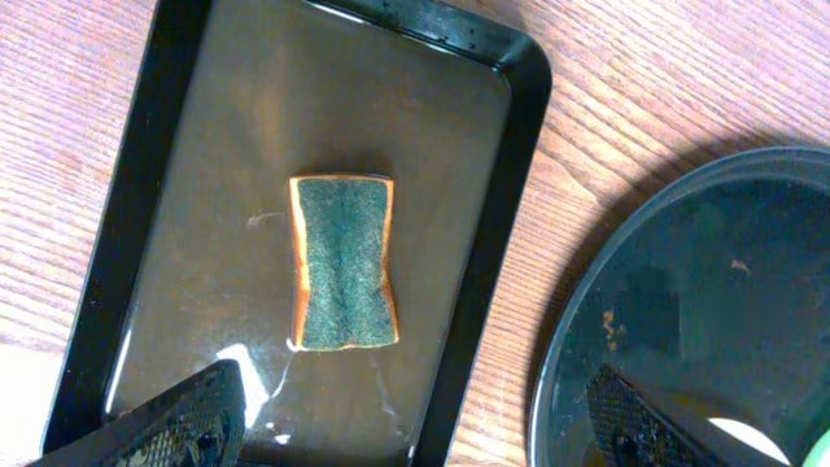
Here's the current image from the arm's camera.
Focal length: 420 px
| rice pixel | no rice in this image |
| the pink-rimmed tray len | not found |
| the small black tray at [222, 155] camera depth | 0.22 m |
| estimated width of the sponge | 0.05 m |
